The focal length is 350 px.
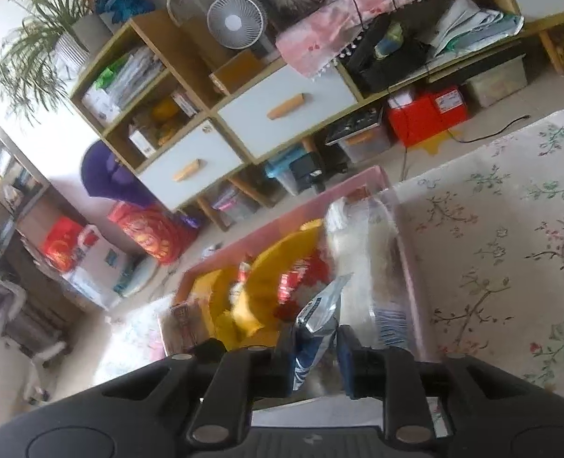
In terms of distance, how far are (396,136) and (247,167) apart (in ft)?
1.637

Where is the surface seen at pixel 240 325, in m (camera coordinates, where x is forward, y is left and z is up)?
(0.257, 0.032, -0.073)

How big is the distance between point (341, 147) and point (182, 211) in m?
0.655

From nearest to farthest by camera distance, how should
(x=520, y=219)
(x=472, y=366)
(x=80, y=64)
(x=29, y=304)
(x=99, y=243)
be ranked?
(x=472, y=366) → (x=520, y=219) → (x=80, y=64) → (x=99, y=243) → (x=29, y=304)

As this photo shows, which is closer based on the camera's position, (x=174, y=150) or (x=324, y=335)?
(x=324, y=335)

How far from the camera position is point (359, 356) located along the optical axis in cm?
9.0

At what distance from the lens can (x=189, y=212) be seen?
1317 millimetres

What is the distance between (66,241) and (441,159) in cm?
159.2

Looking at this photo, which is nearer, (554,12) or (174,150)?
(554,12)

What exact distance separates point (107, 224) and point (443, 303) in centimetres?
174.6

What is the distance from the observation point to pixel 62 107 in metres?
1.173

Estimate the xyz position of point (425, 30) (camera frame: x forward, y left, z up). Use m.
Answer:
(0.793, -0.382, 0.562)

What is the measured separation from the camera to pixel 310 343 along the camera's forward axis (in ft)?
0.403

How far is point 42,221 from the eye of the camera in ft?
5.129

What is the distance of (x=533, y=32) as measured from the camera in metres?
0.648

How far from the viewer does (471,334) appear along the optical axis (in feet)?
0.596

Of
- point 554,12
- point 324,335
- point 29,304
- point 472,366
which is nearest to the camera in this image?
point 472,366

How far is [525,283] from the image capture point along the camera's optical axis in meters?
0.178

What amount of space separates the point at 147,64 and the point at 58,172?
1010 mm

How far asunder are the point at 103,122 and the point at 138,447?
4.086 feet

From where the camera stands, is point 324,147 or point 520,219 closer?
point 520,219

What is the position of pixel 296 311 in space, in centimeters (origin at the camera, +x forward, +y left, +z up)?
(21.5, -0.9, -5.2)

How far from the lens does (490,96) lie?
32.94 inches
